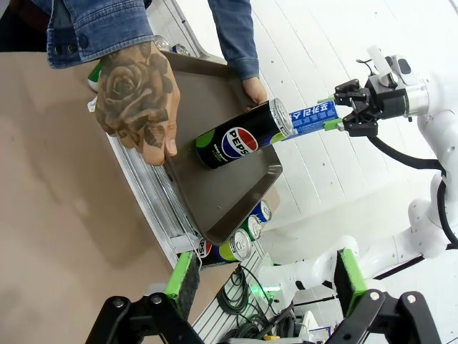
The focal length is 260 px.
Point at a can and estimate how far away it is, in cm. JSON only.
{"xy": [247, 132], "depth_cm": 35.9}
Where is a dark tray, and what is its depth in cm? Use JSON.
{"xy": [220, 196], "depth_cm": 42.4}
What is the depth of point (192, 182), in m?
0.373
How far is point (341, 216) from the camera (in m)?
1.765
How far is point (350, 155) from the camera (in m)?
1.648
